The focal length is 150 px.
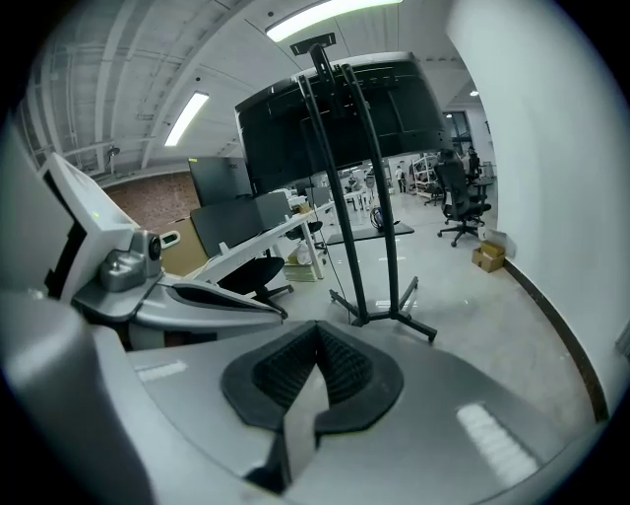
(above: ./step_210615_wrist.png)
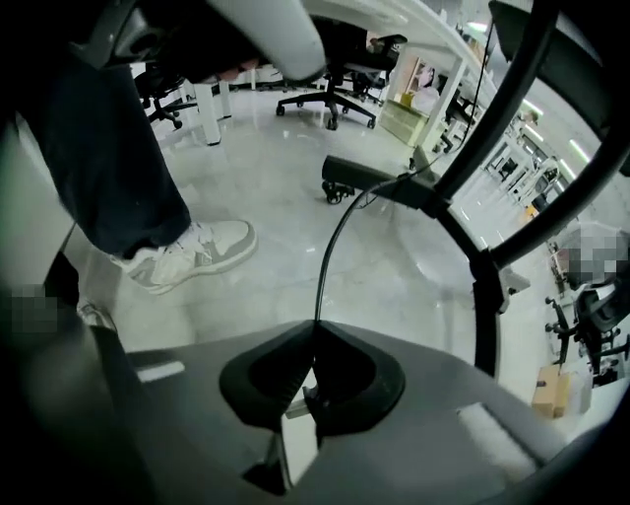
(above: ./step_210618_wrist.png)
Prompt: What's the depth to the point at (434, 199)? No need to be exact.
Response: Maybe 28 cm.

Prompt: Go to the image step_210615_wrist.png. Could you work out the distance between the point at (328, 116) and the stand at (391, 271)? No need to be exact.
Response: The distance is about 84 cm.

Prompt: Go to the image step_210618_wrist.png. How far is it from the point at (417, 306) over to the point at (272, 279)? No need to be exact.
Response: About 30 cm, straight-line.

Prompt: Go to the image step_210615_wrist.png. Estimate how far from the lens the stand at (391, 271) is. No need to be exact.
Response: Looks like 72 cm.

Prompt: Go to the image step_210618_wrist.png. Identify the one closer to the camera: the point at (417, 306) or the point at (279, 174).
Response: That would be the point at (417, 306).

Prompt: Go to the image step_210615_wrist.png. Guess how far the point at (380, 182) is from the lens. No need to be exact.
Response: 59 cm.

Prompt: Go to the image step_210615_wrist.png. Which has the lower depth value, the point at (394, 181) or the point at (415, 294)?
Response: Looks like the point at (415, 294).

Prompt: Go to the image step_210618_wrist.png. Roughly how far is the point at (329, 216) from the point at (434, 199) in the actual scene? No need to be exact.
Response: I get 25 cm.

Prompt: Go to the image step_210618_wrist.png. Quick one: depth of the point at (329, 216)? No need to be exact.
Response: Roughly 35 cm from the viewpoint.

